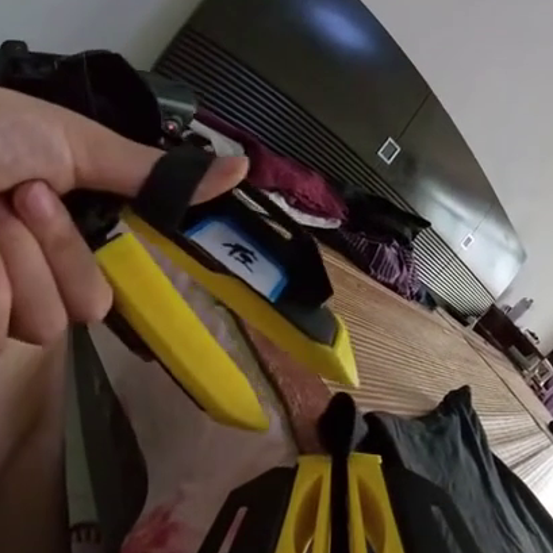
The point at (537,102) or the point at (545,219): which one is nearer the camera?
the point at (537,102)
Please tell me whether the point at (413,72) or the point at (233,331) is farther from the camera.
the point at (413,72)
Where along the depth axis is the point at (550,222), counting from the camera (meters)?
2.35 metres
